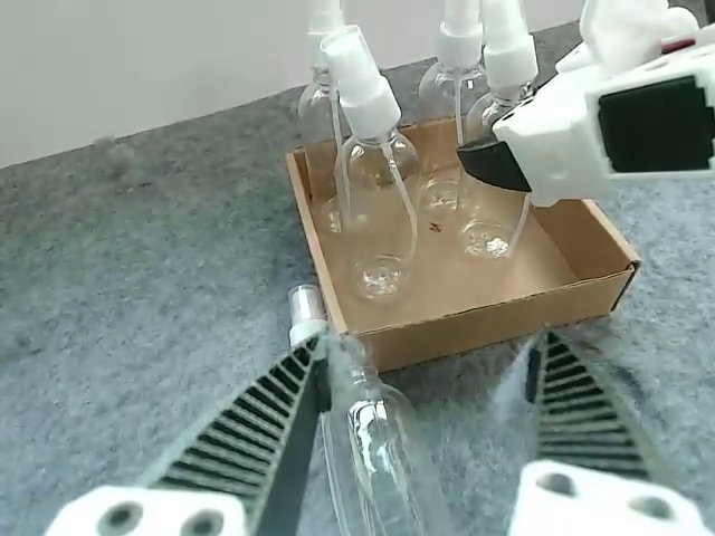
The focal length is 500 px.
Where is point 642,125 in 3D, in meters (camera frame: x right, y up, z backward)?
(0.081, 0.040, -0.144)

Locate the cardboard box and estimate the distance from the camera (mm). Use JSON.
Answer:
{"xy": [492, 326], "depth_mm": 249}

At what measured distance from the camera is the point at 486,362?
25.9 centimetres

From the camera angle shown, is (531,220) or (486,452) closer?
(486,452)

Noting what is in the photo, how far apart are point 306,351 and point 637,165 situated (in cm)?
11.2

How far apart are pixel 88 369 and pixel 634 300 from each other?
298 millimetres

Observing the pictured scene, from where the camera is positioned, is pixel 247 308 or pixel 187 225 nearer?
pixel 247 308

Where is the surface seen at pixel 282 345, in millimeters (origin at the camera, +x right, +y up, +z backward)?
(-40, -43, -274)

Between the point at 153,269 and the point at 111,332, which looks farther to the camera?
the point at 153,269

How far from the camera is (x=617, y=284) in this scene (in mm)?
250

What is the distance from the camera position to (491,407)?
242 mm

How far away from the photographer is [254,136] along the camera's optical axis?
409 millimetres

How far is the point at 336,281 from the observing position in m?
0.299

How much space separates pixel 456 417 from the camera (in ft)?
0.788

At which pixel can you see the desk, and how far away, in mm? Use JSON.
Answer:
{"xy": [146, 314], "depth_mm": 294}

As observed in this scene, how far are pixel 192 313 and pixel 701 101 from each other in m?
0.255

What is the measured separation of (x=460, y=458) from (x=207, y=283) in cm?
17.7

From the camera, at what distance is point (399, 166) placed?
23.1 centimetres

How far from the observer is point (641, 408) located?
0.237m
